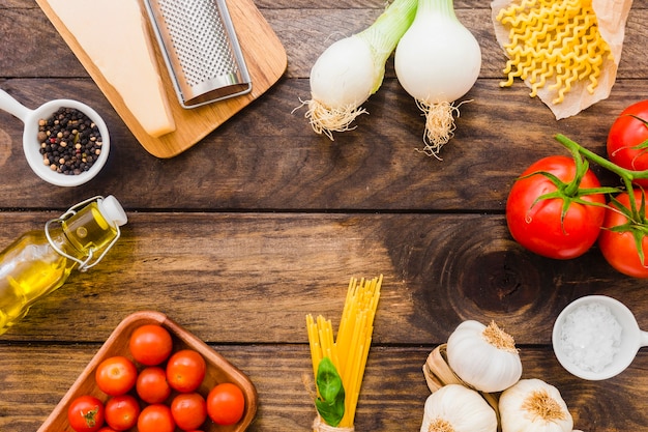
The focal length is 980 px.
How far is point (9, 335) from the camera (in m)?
0.746
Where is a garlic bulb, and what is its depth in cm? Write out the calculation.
Pixel: (483, 356)
Opposite edges: (452, 333), (517, 381)
Span in the image = sqrt((517 - 452)**2 + (381 - 333)**2) = 81 px
Actual span ~ 5.7 cm
Distance from the camera = focal length * actual span / span in the image = 980 * 5.7 / 81 = 69.0 cm
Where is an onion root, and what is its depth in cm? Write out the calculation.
Pixel: (331, 117)
Opposite edges: (304, 116), (367, 113)
Span in the image = sqrt((367 - 304)**2 + (116 - 113)**2) = 63 px
Actual span ~ 4.6 cm
Distance from the camera = focal length * actual span / span in the image = 980 * 4.6 / 63 = 71.6 cm
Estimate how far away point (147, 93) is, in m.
0.713
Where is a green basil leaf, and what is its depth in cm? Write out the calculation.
Pixel: (329, 393)
Opposite edges: (325, 357), (333, 426)
Span in the image = sqrt((333 - 325)**2 + (426 - 357)**2) = 69 px
Actual span ~ 4.8 cm
Distance from the camera = focal length * actual span / span in the image = 980 * 4.8 / 69 = 68.2 cm
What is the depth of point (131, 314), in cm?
73.1
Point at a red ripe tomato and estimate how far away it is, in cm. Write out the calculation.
Pixel: (549, 211)
Opposite edges: (527, 169), (581, 254)
Span in the image = sqrt((581 - 527)**2 + (254 - 169)**2) = 101 px
Actual span ~ 7.0 cm
Distance from the camera = focal length * actual span / span in the image = 980 * 7.0 / 101 = 67.9 cm
